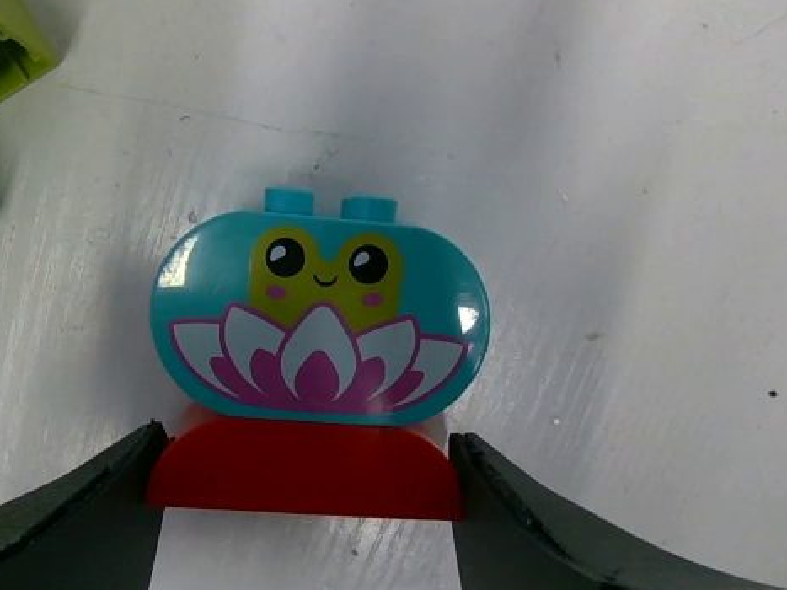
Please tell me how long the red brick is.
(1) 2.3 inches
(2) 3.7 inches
1
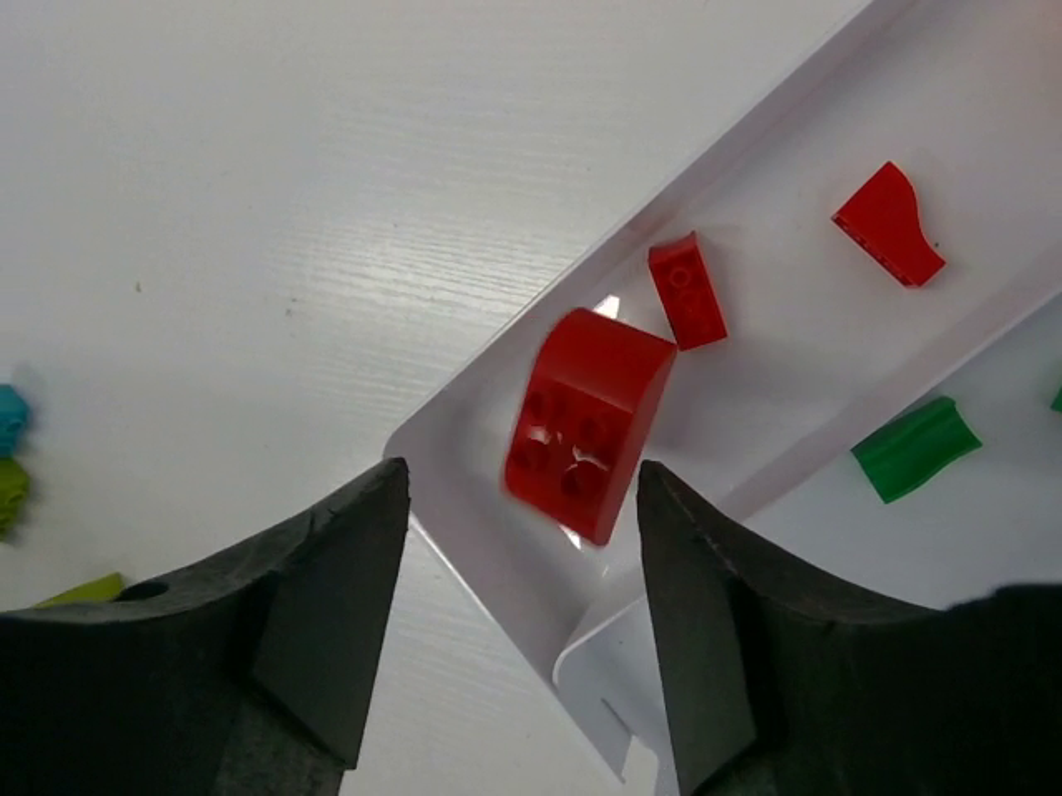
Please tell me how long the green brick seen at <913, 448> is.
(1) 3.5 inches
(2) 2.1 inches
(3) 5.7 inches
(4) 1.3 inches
4
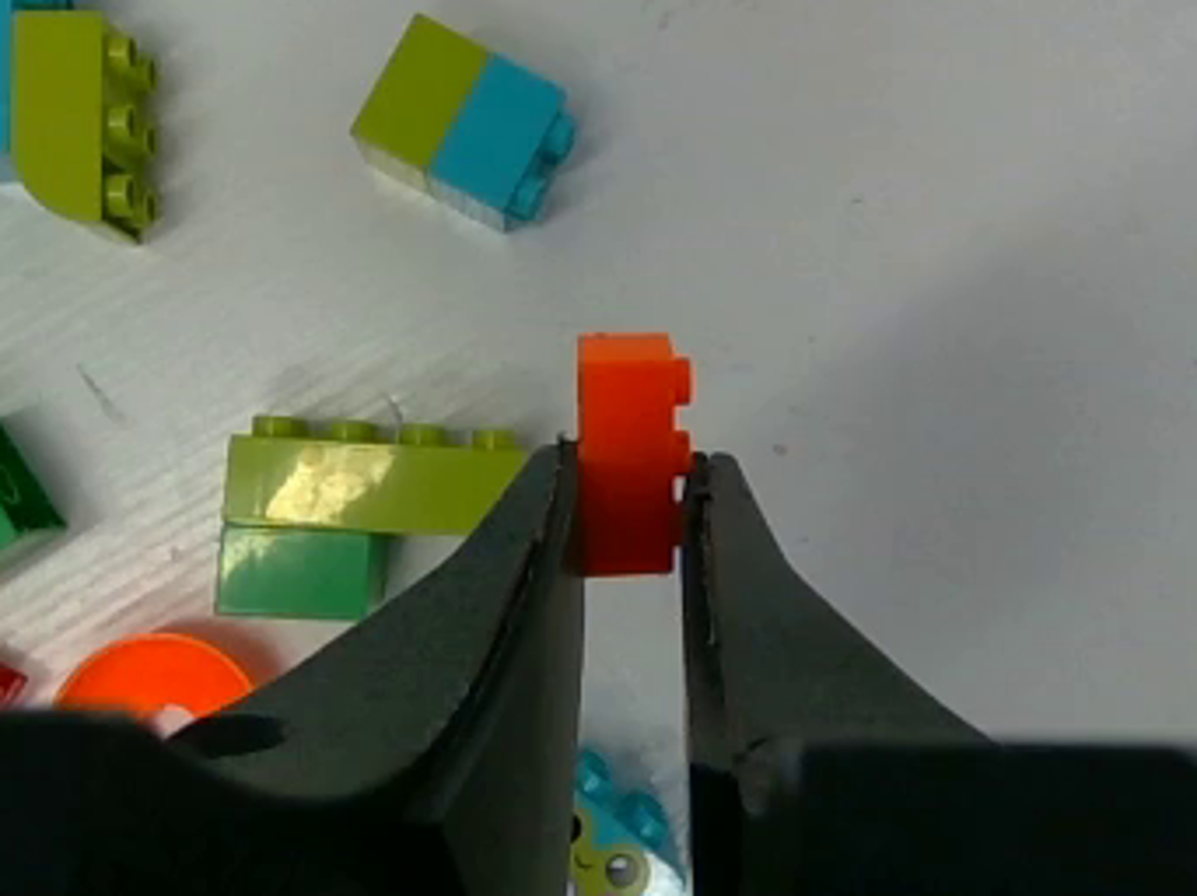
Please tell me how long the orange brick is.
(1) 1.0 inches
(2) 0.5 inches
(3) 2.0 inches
1
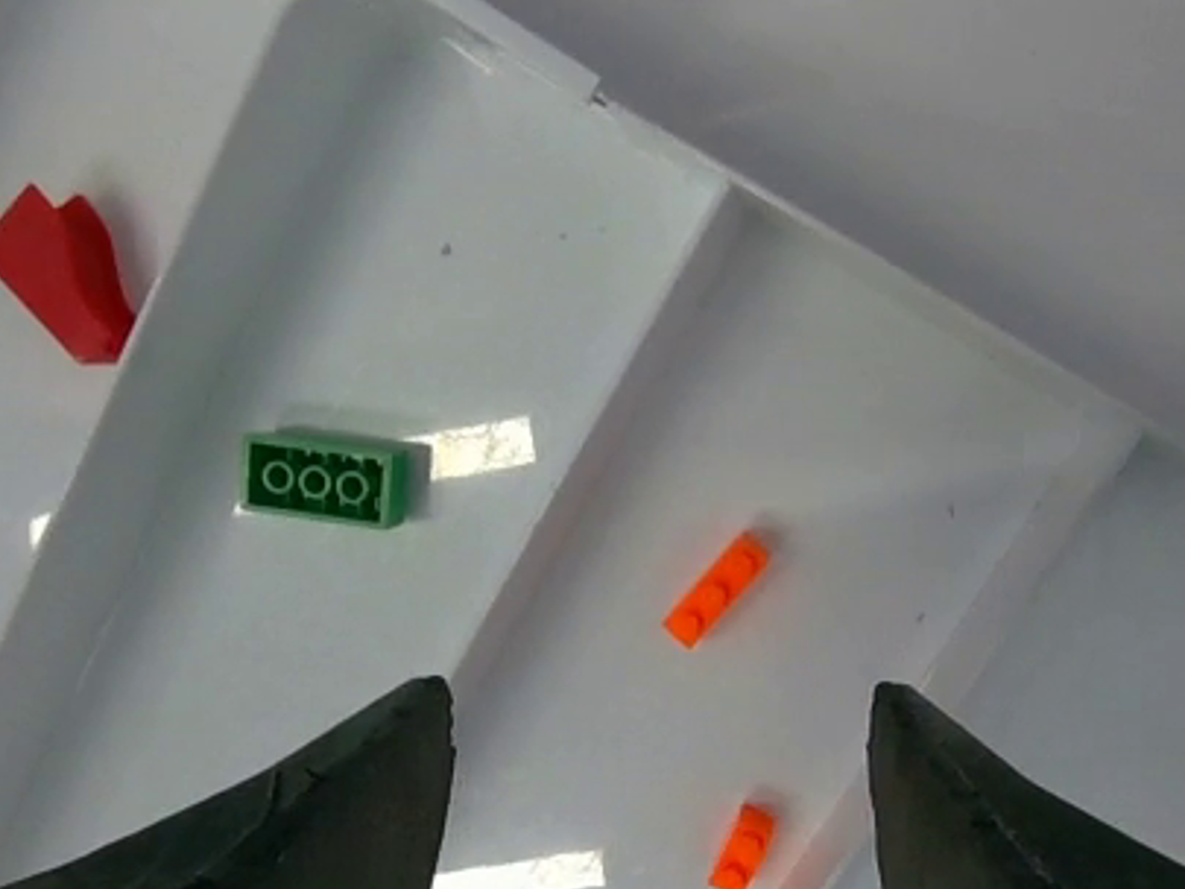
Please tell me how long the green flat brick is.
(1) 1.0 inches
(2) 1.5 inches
2
